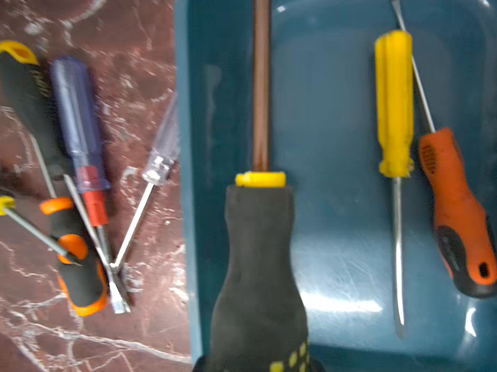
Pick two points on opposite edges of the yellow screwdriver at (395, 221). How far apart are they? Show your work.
True size ≈ 15.9 cm
Endpoints: (393, 31), (397, 334)
Apparent size = sqrt((397 - 393)^2 + (334 - 31)^2) = 303 px
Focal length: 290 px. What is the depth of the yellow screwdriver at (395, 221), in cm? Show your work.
Depth = focal length * true size / apparent size = 290 * 15.9 / 303 = 15.2 cm
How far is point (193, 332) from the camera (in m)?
0.14
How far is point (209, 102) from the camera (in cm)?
13.5
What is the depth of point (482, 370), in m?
0.16
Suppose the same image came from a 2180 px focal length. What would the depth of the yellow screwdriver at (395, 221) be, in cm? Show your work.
Depth = focal length * true size / apparent size = 2180 * 15.9 / 303 = 114.4 cm
